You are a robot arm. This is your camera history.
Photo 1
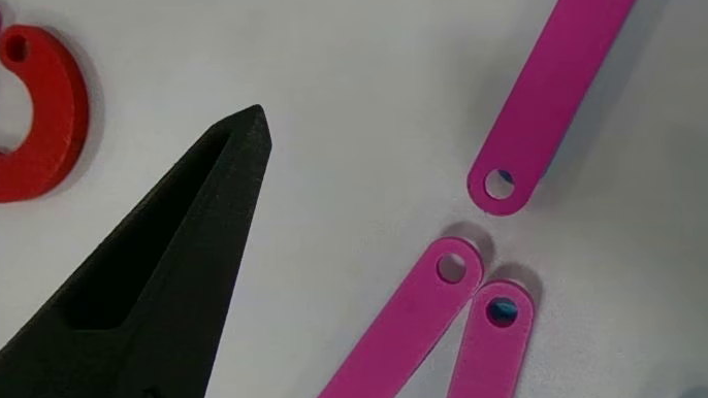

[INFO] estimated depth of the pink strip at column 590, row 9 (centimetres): 18.6
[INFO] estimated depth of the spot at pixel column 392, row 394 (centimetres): 22.0
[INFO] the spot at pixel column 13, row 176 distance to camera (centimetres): 26.6
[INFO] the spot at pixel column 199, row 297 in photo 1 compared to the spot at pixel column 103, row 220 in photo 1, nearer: spot at pixel column 199, row 297 in photo 1
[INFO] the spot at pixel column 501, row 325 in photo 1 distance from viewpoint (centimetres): 20.5
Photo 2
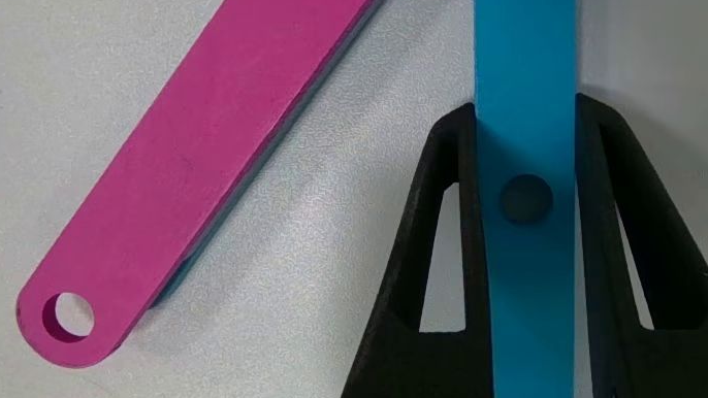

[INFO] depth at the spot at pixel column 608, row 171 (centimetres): 11.0
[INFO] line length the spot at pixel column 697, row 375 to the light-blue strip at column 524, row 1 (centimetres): 6.6
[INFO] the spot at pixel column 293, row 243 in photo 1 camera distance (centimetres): 23.8
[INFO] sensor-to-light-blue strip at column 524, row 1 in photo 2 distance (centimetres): 10.9
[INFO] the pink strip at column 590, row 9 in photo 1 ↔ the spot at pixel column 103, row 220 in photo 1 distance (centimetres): 18.7
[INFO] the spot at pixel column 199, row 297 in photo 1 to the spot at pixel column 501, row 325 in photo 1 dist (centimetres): 12.6
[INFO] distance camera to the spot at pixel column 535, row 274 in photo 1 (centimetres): 21.0
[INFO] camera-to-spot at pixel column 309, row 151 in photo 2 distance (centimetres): 12.6
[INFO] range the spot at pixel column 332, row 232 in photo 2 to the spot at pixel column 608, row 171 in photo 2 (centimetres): 5.1
